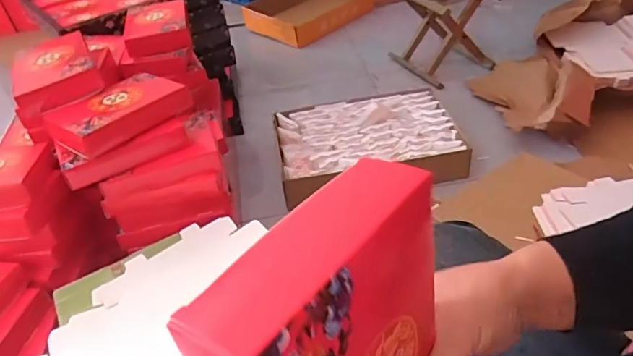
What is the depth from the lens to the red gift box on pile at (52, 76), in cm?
81.8
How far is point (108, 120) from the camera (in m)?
0.76
